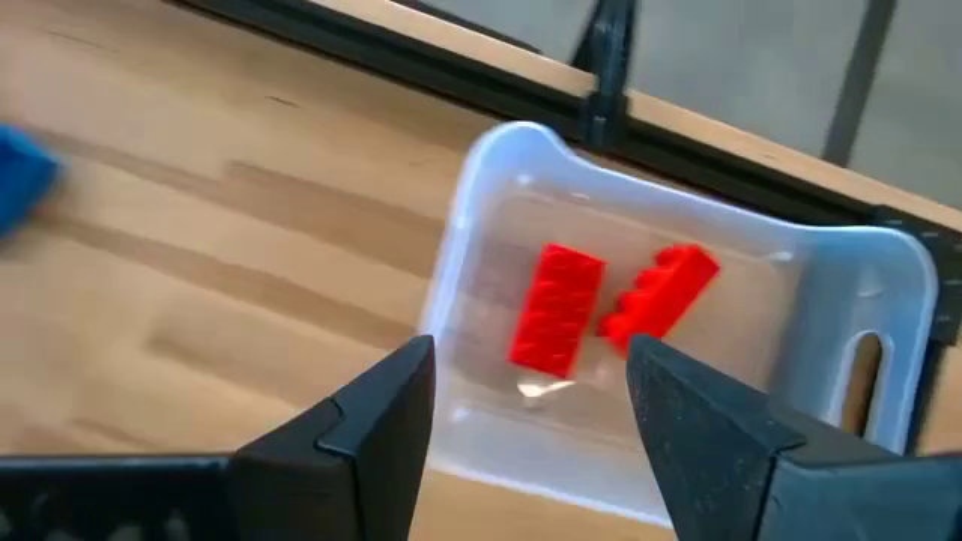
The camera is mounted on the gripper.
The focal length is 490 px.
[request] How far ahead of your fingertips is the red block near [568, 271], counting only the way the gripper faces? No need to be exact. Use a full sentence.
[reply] In the pointing direction, the distance still to close between the jaws and the red block near [568, 271] is 0.14 m.
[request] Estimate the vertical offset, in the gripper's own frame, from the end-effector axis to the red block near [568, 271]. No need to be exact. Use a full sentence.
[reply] The up/down offset of the red block near [568, 271] from the tool axis, in the tool frame, is 0.03 m down.
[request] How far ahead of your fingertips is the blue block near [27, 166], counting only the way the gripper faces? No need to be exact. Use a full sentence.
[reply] In the pointing direction, the distance still to close between the jaws and the blue block near [27, 166] is 0.15 m.
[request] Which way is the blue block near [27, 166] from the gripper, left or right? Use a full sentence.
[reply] For alignment with the blue block near [27, 166], the direction of travel is left.
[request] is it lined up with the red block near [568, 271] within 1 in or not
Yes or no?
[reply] No
